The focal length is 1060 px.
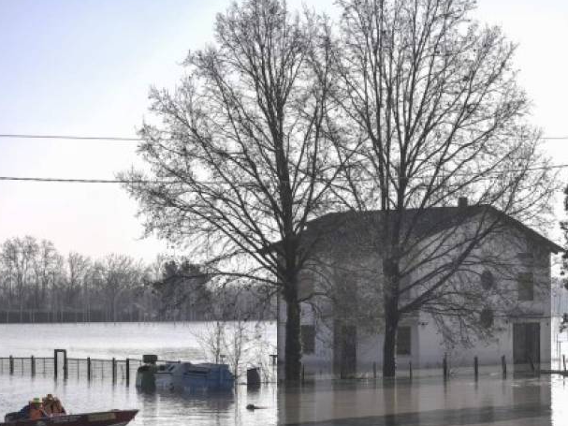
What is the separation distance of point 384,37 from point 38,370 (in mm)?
28460

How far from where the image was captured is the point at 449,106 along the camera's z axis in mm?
45989

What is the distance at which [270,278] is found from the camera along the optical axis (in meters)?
45.7

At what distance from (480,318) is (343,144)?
11516 mm

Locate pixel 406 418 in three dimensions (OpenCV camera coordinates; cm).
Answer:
(374, 626, 3211)

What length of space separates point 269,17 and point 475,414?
19766mm

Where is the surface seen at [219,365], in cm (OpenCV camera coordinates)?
(-273, 644, 4461)

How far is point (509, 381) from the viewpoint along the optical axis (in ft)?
158

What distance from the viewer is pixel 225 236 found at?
44.5 m

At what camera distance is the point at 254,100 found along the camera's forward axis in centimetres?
4512

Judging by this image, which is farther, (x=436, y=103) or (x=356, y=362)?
(x=356, y=362)

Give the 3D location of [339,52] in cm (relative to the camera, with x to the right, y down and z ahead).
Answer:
(241, -699, 4628)

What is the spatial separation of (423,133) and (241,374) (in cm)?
1665

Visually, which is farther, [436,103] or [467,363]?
[467,363]

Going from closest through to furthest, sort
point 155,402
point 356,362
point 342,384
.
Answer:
point 155,402 → point 342,384 → point 356,362

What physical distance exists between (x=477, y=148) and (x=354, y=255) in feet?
23.7

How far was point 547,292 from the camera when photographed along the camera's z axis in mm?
55213

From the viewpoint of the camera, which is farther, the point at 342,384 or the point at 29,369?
the point at 29,369

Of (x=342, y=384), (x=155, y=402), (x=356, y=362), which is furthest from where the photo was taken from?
(x=356, y=362)

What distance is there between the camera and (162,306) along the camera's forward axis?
45107 mm

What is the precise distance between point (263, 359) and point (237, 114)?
34.7 metres

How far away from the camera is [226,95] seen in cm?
4468

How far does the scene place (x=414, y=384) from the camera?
45685 mm
